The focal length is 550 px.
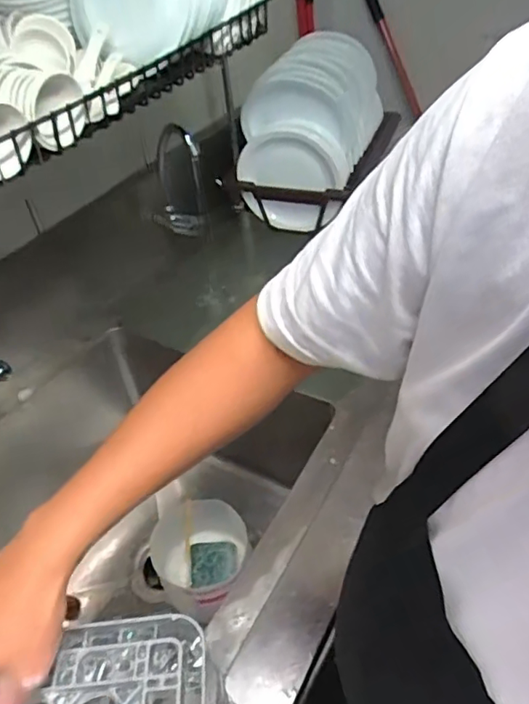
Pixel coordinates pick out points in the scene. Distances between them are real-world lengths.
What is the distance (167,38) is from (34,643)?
2.362 feet

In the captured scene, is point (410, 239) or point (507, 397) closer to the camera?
point (507, 397)

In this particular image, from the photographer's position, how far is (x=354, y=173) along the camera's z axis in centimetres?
113.0

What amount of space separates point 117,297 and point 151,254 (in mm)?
119

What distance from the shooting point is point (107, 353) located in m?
1.042

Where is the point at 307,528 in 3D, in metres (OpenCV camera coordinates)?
(0.053, 0.219, 0.681)

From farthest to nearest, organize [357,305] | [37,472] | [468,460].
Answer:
[37,472], [357,305], [468,460]

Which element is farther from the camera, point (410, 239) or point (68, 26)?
point (68, 26)

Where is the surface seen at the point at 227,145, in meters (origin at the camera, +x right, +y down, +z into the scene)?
(-0.081, -0.447, 1.190)

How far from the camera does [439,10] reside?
1467mm

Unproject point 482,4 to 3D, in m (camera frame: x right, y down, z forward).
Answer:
(0.598, -0.955, 1.512)

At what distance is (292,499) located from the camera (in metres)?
0.733

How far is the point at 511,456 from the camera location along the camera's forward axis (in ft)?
0.859

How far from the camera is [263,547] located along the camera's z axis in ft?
2.274

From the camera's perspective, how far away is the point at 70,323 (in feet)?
3.572

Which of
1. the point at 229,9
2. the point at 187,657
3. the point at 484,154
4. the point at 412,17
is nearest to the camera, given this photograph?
the point at 484,154

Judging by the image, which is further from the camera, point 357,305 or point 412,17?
point 412,17

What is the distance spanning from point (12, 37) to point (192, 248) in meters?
0.579

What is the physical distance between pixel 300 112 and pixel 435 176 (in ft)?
2.800

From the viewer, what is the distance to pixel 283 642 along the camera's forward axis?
58.6cm

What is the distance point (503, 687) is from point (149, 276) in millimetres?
1036

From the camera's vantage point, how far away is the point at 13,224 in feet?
2.994

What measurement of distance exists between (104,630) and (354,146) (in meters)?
0.989
